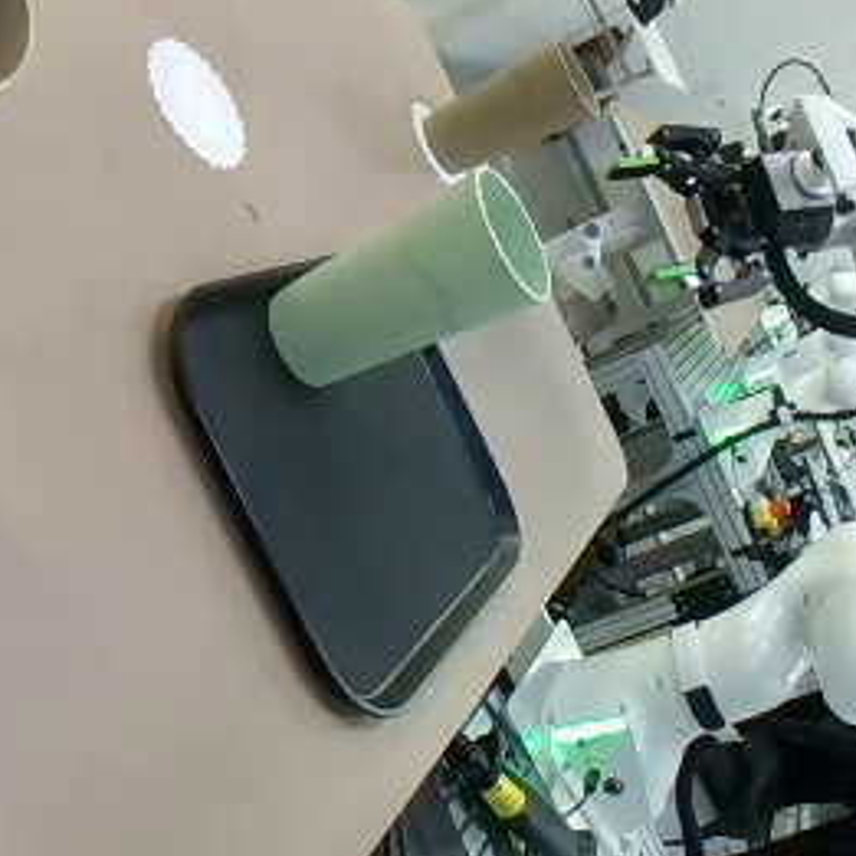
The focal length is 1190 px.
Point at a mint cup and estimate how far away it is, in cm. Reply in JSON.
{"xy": [464, 264], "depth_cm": 64.5}
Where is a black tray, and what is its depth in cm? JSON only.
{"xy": [362, 487], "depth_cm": 73.9}
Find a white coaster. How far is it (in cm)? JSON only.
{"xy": [195, 100], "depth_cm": 72.7}
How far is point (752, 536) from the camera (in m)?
2.660
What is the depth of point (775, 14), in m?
4.981
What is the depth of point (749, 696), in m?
1.140
